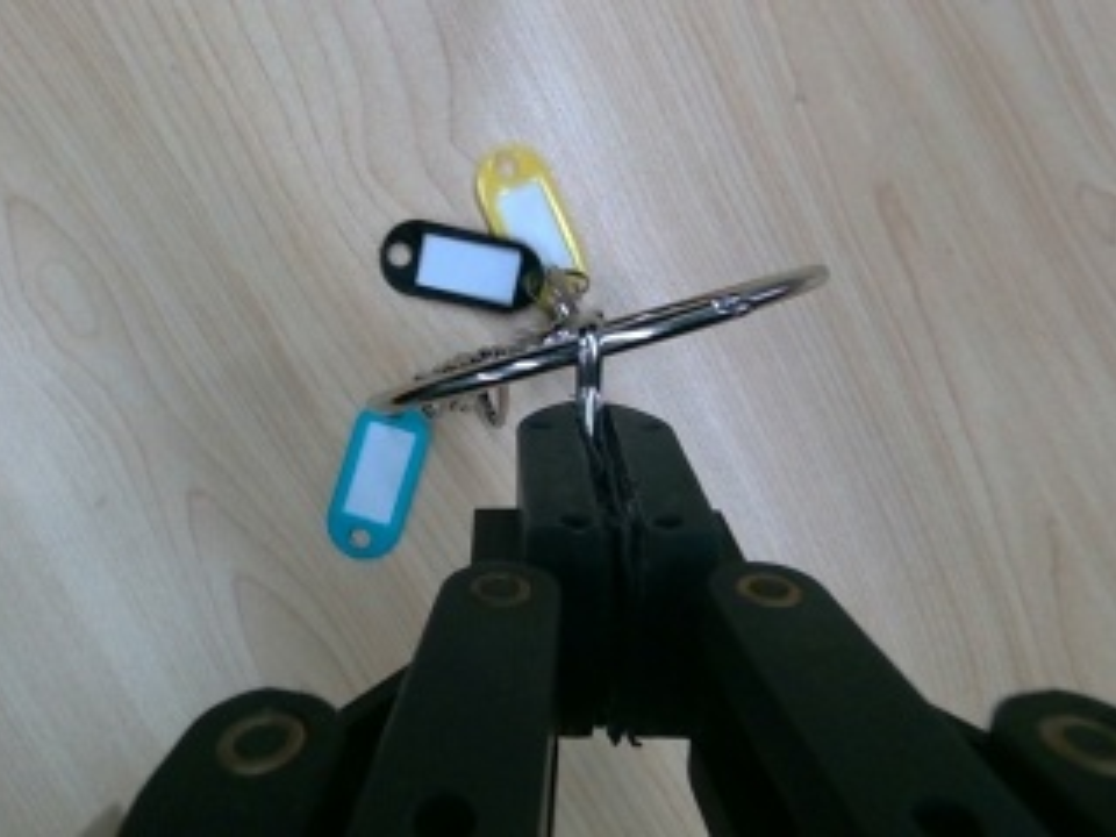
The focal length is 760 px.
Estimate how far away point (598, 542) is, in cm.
8.1
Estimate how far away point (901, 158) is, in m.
0.224
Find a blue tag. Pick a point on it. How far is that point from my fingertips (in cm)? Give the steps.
Where the fingertips would meet: at (581, 476), depth ≈ 11.2 cm
Blue tag: at (385, 441), depth ≈ 21.3 cm
Ahead = object depth − fingertip depth = 21.3 − 11.2 = 10.1 cm
Right of the fingertips ≈ -4.7 cm
Down from the fingertips ≈ -0.2 cm
Total distance = √(ahead² + right² + down²) = √(10.1² + (-4.7)² + (-0.2)²) = 11.1 cm
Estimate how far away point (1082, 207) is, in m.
0.229
